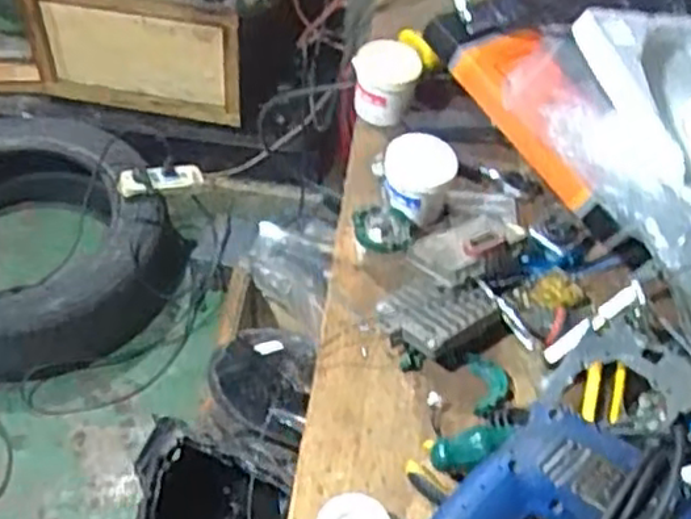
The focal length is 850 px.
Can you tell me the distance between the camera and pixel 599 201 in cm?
71.5

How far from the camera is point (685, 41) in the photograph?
0.795 m

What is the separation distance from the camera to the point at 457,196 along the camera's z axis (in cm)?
83.0

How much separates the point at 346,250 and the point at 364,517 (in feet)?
0.880

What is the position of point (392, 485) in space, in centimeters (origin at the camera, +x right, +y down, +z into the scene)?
(3.6, 17.5, 65.1)

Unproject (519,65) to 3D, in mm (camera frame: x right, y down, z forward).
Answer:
(151, -168, 738)

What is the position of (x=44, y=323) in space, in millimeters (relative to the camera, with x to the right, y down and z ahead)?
(-521, 112, 1467)

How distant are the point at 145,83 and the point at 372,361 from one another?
4.073ft

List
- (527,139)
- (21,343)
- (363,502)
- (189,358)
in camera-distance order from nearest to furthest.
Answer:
1. (363,502)
2. (527,139)
3. (21,343)
4. (189,358)

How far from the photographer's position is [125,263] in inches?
59.85

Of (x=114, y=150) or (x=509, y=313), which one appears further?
(x=114, y=150)

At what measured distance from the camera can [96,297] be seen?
1.476 meters

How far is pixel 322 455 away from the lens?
0.664 meters

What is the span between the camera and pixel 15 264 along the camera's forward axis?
1775 millimetres

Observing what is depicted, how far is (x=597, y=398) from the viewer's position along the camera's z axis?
0.670 metres

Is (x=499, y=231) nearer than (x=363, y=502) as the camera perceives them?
No

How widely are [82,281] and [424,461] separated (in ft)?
3.235

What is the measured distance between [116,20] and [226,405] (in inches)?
39.69

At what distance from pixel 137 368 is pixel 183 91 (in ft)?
1.962

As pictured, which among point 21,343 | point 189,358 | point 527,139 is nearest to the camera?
point 527,139

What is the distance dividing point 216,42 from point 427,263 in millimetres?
1066

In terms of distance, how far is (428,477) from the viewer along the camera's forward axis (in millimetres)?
646

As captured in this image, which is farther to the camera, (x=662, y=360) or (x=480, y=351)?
(x=480, y=351)
